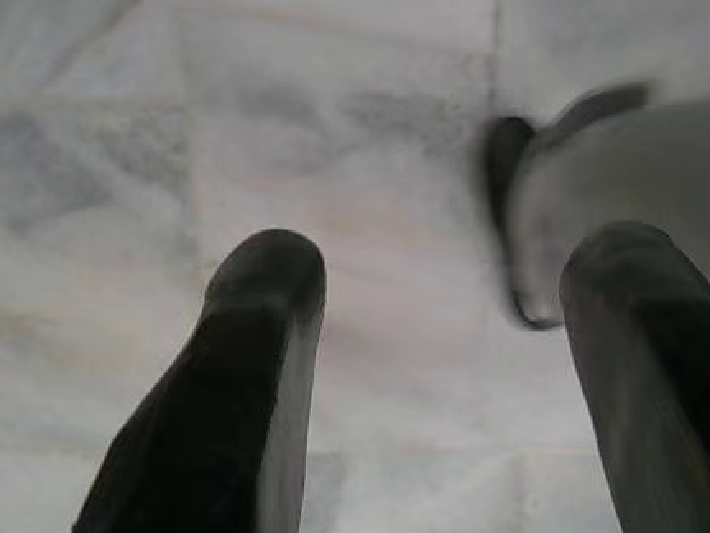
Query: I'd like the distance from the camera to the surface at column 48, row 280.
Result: Approx. 67.8 centimeters
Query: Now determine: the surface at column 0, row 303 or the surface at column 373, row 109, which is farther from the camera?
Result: The surface at column 0, row 303
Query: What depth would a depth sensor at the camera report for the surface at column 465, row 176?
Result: Approx. 59.0 centimeters
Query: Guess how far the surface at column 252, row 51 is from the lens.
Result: Approx. 58.8 centimeters
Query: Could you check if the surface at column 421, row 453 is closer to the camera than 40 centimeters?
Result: No
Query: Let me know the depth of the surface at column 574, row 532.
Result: Approx. 67.6 centimeters
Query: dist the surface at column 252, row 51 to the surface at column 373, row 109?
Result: Approx. 12.0 centimeters
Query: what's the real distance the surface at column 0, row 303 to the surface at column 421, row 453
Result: Approx. 45.3 centimeters
